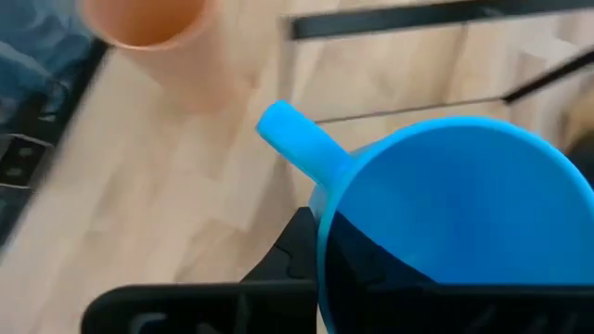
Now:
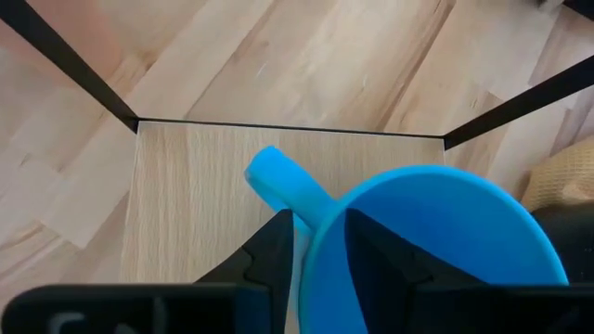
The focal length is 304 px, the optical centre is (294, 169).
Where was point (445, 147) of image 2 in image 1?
[506, 106]
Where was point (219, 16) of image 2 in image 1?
hidden
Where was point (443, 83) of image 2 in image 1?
[484, 53]
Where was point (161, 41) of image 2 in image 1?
[260, 63]
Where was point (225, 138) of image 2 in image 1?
[346, 130]
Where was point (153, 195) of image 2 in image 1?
[307, 180]
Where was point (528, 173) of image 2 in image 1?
[565, 113]
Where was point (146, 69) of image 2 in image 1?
[254, 87]
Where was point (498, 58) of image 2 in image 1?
[525, 22]
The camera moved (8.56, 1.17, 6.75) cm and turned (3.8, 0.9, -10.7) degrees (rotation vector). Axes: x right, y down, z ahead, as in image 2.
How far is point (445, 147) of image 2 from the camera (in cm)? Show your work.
In image 1: (506, 106)
Lens distortion: small
With the camera's turn undone = (506, 106) rotated by (-3.8, -0.9, 10.7) degrees = (504, 166)
Parallax in x = 504 - 445 = 59 px
Pixels from centre = 504 - 294 = 210 px
Depth = (focal length × move right - pixels from centre × move ahead) / parallax = (304 × 8.56 - 210 × 6.75) / 59 = (2602.24 - 1417.5) / 59 = 1184.74 / 59 = 20.1 cm
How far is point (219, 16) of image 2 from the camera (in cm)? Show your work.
In image 1: hidden, so can't triangulate
Depth ≈ 25.3 cm
